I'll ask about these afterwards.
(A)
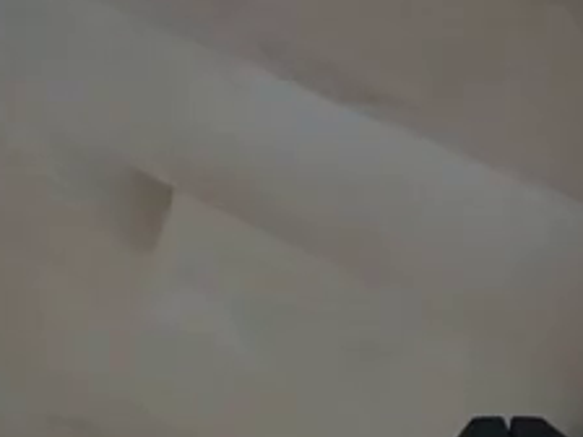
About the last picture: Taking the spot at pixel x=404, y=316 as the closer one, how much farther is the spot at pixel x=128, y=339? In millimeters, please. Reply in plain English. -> Along the optical axis, the spot at pixel x=128, y=339 is offset behind the spot at pixel x=404, y=316 by 43 millimetres.
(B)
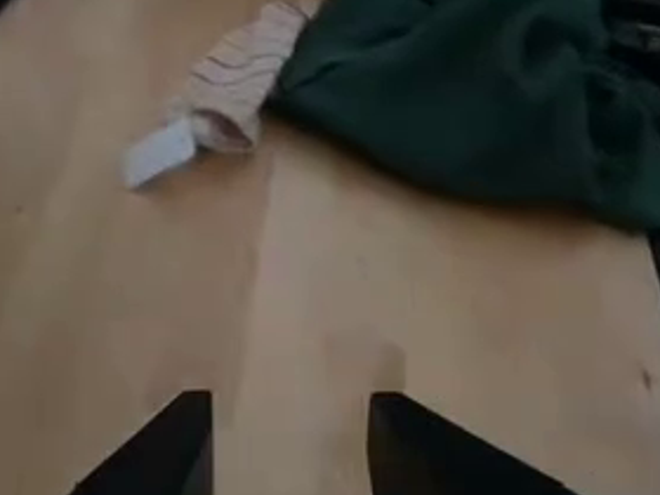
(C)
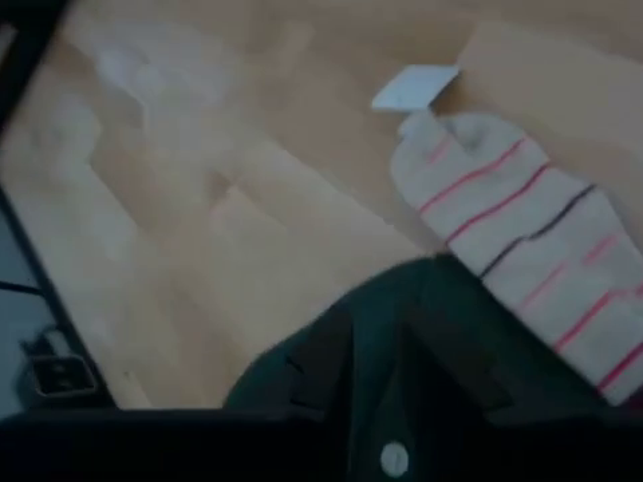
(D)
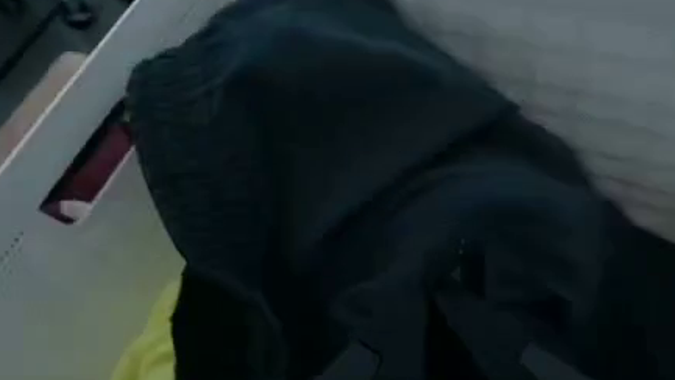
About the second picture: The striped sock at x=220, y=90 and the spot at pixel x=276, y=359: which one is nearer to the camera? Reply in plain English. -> Of the spot at pixel x=276, y=359 and the striped sock at x=220, y=90, the one nearer the lens is the spot at pixel x=276, y=359.
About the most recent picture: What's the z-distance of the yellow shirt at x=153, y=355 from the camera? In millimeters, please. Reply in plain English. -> The distance from the camera to the yellow shirt at x=153, y=355 is 296 millimetres.
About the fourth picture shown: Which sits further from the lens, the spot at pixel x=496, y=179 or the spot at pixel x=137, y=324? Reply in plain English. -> In terms of distance to the camera, between the spot at pixel x=137, y=324 and the spot at pixel x=496, y=179 the larger belongs to the spot at pixel x=137, y=324.
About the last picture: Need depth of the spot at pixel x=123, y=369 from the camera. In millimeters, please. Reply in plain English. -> The camera is separated from the spot at pixel x=123, y=369 by 308 millimetres.
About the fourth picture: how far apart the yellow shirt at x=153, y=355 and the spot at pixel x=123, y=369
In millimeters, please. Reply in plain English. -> The Euclidean distance from the yellow shirt at x=153, y=355 to the spot at pixel x=123, y=369 measures 28 millimetres.
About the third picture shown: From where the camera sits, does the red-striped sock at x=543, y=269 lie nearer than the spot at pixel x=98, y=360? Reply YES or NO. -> YES.
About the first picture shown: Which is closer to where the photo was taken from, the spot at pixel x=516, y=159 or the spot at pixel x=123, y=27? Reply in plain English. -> Comparing the spot at pixel x=516, y=159 and the spot at pixel x=123, y=27, the smaller distance from the camera belongs to the spot at pixel x=516, y=159.
